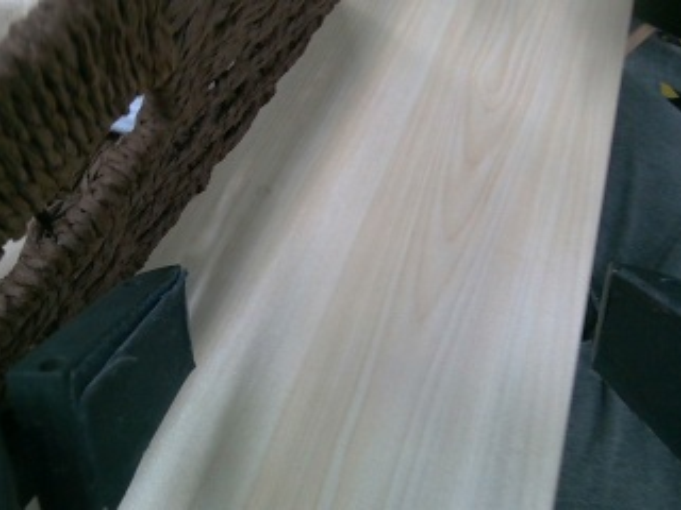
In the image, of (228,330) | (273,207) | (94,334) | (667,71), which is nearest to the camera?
(94,334)

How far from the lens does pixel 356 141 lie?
8.24 inches

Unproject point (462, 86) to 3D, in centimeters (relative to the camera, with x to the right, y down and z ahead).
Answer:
(6.3, -8.8, 23.8)

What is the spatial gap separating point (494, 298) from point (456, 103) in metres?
0.102

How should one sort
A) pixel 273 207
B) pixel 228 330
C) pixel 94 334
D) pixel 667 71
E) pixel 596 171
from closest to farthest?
pixel 94 334
pixel 228 330
pixel 273 207
pixel 596 171
pixel 667 71

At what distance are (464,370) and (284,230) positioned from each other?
0.091 m

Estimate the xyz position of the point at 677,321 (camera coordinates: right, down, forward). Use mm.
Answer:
(54, 11, 73)

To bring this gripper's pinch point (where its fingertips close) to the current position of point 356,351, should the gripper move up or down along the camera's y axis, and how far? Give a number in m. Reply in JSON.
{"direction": "down", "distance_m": 0.029}

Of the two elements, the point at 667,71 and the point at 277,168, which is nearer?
the point at 277,168

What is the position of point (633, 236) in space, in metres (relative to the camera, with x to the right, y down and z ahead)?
(0.204, -0.013, 0.317)

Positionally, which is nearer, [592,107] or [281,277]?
[281,277]

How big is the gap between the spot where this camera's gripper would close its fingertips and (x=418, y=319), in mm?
77

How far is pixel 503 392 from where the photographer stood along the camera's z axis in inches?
7.19

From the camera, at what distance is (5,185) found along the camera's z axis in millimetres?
72

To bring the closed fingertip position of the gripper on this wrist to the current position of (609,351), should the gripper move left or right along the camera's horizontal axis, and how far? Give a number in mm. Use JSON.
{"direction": "right", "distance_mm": 41}

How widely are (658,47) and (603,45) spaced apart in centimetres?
129.0

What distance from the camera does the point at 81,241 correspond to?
0.107 metres

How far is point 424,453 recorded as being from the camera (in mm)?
167

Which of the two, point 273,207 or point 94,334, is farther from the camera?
point 273,207

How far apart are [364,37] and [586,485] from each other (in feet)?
0.860

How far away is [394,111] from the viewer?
221 mm

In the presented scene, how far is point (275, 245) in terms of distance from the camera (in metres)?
0.182

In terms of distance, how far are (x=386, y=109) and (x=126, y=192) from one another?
0.459 ft

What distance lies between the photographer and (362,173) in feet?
0.669

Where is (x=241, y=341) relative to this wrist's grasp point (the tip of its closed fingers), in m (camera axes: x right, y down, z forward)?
(-0.047, 0.023, 0.053)

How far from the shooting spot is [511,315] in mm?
196

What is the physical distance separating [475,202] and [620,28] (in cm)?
18.1
